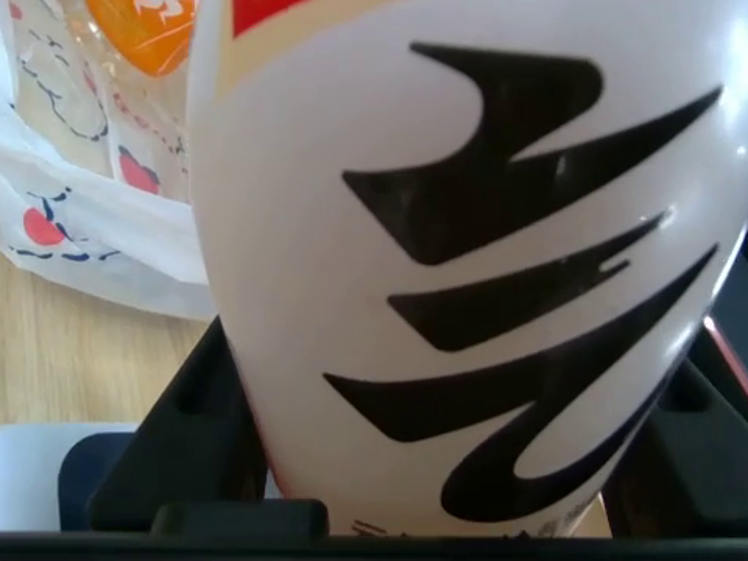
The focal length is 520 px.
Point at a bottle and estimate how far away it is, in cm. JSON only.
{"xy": [490, 267], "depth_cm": 5.4}
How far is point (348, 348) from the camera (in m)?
0.061
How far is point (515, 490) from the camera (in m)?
0.072
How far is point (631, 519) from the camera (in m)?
0.080
